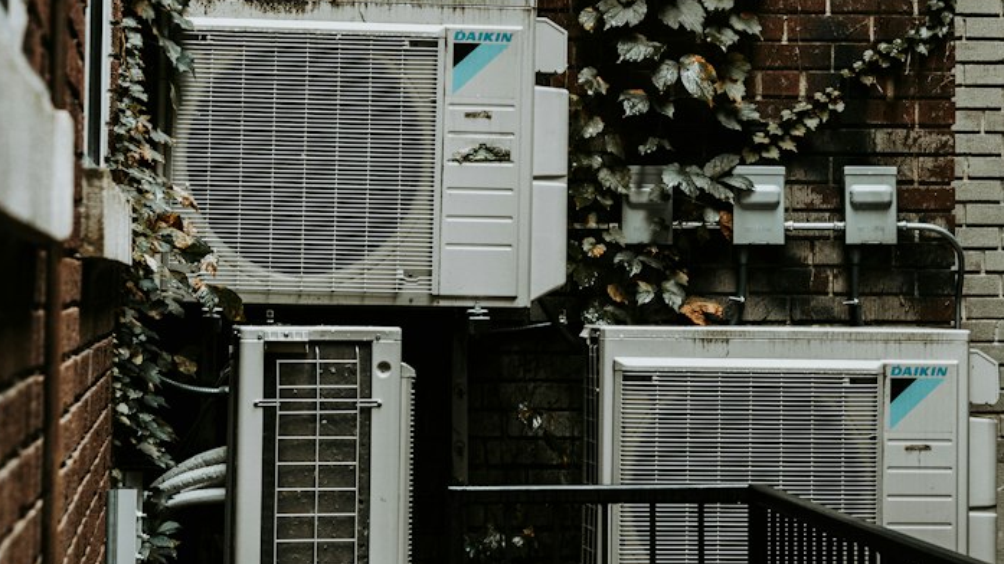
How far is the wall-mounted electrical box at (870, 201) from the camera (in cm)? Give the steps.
Opposite edges: (870, 166), (870, 245)
Real size ≈ 25.4 cm
Size in pixels = 245 − 166 = 79 px
Focal length ≈ 2160 px
Depth = focal length × real size / size in pixels = 2160 × 25.4 / 79 = 694.5 cm
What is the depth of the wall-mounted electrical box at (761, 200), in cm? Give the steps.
Opposite edges: (757, 164), (757, 246)
Real size ≈ 26.0 cm
Size in pixels = 246 − 164 = 82 px
Depth = focal length × real size / size in pixels = 2160 × 26.0 / 82 = 684.9 cm
